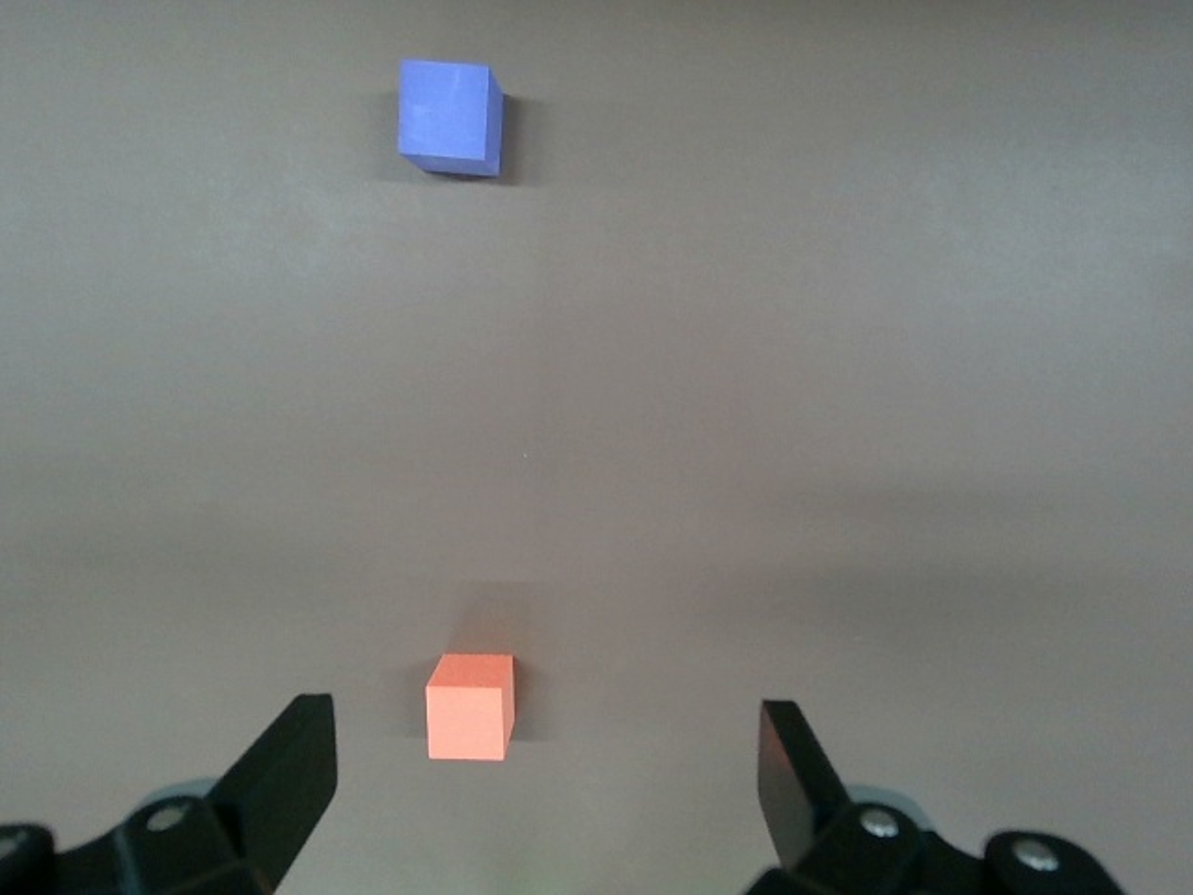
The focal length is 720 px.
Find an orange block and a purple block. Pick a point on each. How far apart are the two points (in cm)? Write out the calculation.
Orange block: pixel (470, 709), depth: about 56.6 cm
Purple block: pixel (446, 116), depth: about 48.0 cm
Difference in the image plane: about 42.7 cm
Depth difference = 56.6 - 48.0 = 8.6 cm
Distance = sqrt(difference in the image plane^2 + depth difference^2) = sqrt(42.7^2 + 8.6^2) = 43.6 cm
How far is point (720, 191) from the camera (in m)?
0.545
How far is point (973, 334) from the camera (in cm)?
56.1
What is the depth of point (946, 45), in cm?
52.4
